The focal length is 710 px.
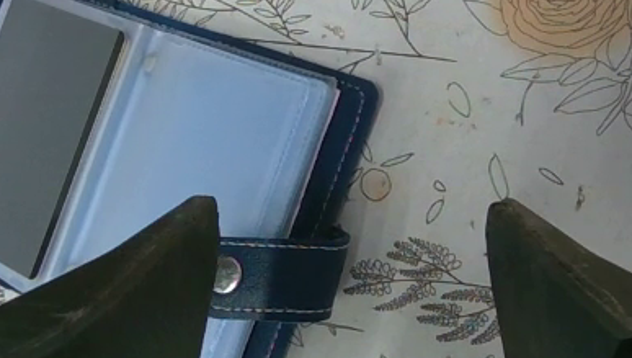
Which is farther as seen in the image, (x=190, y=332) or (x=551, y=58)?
(x=551, y=58)

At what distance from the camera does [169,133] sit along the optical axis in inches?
8.68

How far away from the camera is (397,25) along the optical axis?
8.08 inches

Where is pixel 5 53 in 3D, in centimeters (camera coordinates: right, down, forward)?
(-10.9, -4.4, 25.1)

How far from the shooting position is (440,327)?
192 mm

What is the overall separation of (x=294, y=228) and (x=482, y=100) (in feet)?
0.21

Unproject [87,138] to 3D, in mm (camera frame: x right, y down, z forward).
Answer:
(-74, -14, 232)

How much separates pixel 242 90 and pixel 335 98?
1.18 inches

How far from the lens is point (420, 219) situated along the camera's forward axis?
19.7cm

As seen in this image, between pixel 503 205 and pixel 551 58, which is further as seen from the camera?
pixel 551 58

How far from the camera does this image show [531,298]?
0.361 feet

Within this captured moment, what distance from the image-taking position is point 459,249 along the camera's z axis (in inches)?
7.55

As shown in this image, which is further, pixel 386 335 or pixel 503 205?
pixel 386 335

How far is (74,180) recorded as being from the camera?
23.3 centimetres

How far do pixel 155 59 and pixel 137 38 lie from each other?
1.1cm

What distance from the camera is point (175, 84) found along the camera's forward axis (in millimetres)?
221

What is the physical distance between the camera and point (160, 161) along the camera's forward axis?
0.725ft

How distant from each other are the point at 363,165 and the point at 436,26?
1.79 inches

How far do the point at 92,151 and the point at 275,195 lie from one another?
6.8cm

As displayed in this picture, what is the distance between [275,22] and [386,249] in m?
0.08

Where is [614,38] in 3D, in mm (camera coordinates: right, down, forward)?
(79, -37, 181)
